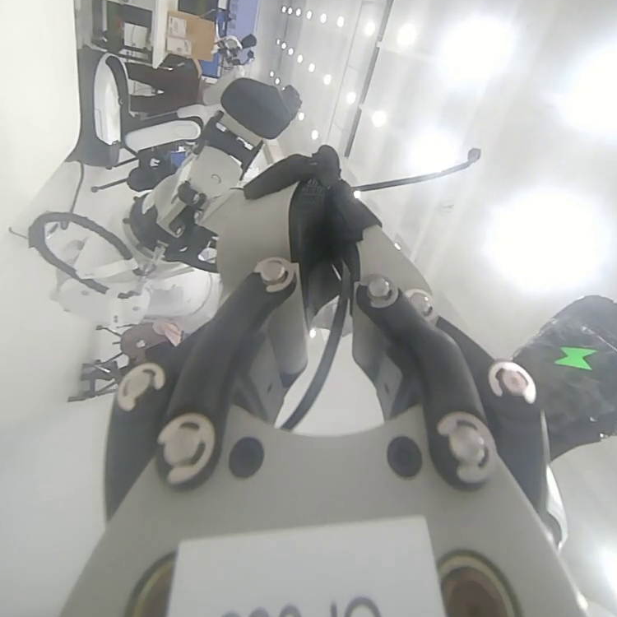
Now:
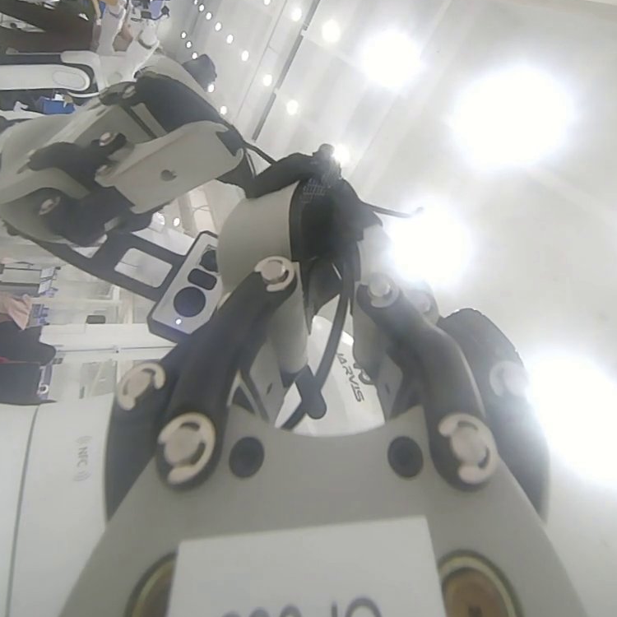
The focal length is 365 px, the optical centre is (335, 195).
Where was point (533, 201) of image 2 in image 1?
out of view
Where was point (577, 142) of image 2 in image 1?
out of view
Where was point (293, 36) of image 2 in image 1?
[369, 50]
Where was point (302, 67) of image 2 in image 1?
[382, 77]
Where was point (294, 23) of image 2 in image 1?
[368, 37]
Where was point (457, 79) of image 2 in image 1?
[556, 50]
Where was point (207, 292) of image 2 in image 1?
hidden
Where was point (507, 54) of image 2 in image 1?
[615, 8]
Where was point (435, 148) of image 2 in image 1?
[541, 131]
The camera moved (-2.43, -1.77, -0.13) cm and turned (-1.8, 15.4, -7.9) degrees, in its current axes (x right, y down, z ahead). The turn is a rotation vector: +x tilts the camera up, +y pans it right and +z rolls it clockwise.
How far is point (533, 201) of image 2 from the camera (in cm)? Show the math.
In image 1: out of view, so can't triangulate
Depth: about 301.1 cm
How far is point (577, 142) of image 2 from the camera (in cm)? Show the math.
In image 1: out of view, so can't triangulate
Depth: about 281.7 cm
